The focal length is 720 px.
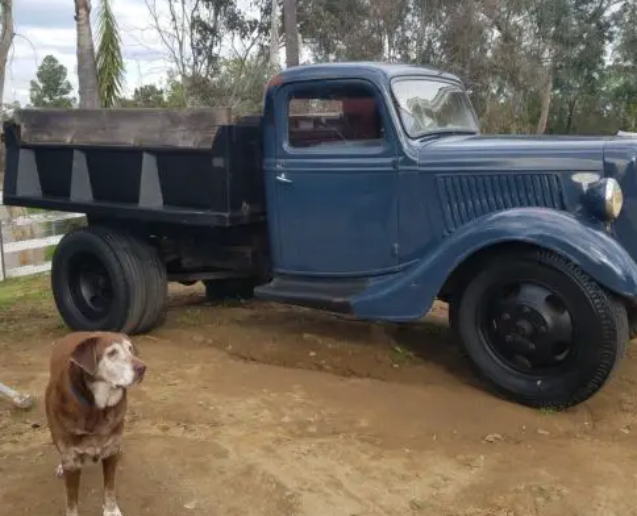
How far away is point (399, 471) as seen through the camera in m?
3.34

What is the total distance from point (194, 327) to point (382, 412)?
7.53 feet

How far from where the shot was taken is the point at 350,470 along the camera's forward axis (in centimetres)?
333

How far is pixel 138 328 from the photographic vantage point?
18.0 feet

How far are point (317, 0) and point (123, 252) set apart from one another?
13061 mm

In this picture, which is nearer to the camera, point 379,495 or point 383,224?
point 379,495

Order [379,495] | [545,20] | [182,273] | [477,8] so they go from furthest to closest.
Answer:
1. [545,20]
2. [477,8]
3. [182,273]
4. [379,495]

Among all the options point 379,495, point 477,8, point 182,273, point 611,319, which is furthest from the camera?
point 477,8

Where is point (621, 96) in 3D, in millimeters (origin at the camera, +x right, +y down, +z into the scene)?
(10896, -5802, 26111)

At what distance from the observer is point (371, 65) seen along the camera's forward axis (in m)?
4.75

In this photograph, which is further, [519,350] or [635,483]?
[519,350]

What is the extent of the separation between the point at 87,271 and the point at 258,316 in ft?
4.78

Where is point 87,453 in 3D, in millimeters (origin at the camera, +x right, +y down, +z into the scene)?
(-850, 718, 2643)

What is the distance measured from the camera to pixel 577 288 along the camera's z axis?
3.88 metres

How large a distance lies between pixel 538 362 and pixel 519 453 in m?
0.70

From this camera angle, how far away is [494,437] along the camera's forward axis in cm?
374

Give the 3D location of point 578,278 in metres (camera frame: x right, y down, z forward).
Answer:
(1.38, 0.11, 3.88)

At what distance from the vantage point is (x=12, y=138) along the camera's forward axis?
225 inches

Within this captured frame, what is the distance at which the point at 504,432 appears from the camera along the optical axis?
3.81 metres

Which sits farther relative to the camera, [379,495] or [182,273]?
[182,273]

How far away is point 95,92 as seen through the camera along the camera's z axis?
11.1 meters

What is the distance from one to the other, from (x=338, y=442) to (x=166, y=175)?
238 cm

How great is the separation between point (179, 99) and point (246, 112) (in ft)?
52.3
